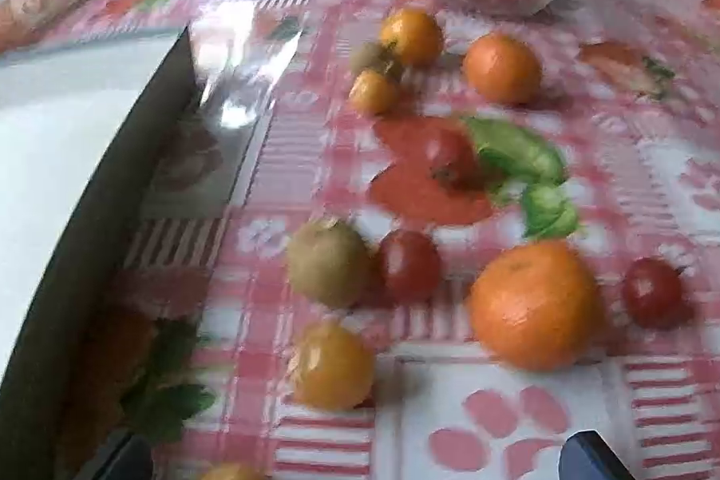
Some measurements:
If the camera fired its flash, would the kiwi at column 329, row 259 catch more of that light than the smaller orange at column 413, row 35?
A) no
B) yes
B

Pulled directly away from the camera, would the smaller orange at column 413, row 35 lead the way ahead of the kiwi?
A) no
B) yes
B

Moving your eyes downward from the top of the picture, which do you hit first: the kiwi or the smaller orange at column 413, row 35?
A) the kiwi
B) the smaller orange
B

